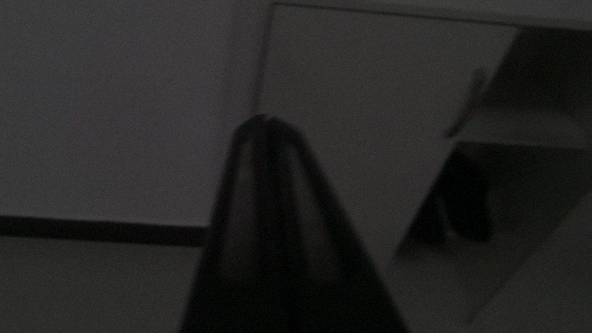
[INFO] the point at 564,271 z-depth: 75.0 cm
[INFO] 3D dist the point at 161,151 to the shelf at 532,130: 58.0 cm
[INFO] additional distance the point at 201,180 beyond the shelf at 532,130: 24.1 cm
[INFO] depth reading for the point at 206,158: 88.6 cm
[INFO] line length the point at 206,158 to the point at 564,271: 58.6 cm
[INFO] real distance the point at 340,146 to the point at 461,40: 15.4 cm
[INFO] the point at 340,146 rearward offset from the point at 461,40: 7.2 cm
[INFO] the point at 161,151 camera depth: 85.7 cm
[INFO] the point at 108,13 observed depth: 66.0 cm
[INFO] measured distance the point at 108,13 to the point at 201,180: 37.1 cm
